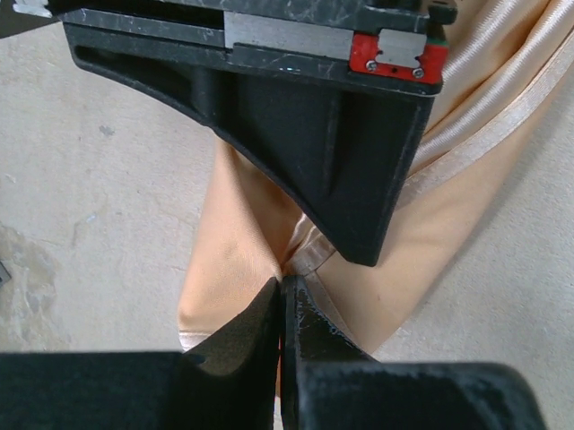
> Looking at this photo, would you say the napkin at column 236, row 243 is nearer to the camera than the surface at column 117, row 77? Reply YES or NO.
NO
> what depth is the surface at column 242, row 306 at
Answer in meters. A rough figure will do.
0.15 m
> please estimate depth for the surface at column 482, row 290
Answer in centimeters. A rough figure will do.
15 cm
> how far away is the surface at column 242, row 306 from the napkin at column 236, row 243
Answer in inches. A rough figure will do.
1 in
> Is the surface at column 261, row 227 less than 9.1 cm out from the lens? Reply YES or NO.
NO
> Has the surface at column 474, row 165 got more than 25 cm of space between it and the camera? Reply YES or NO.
NO
